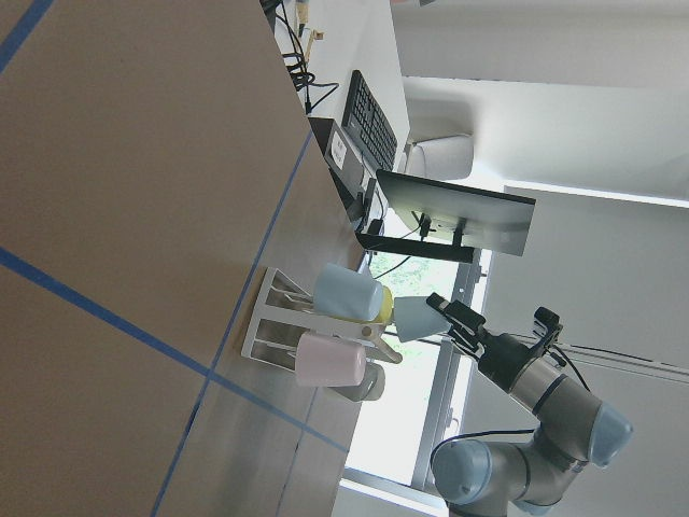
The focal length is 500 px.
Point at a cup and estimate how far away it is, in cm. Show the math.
Location: (328, 361)
Edge pixels: (296, 359), (365, 359)
Apparent size = 365 − 296 = 69 px
Physical size ≈ 9.2 cm
Distance from the camera = focal length × physical size ÷ apparent size = 500 × 9.2 ÷ 69 = 66.7 cm
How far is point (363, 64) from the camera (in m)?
1.230
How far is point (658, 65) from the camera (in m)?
2.002
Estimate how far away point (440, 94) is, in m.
2.342
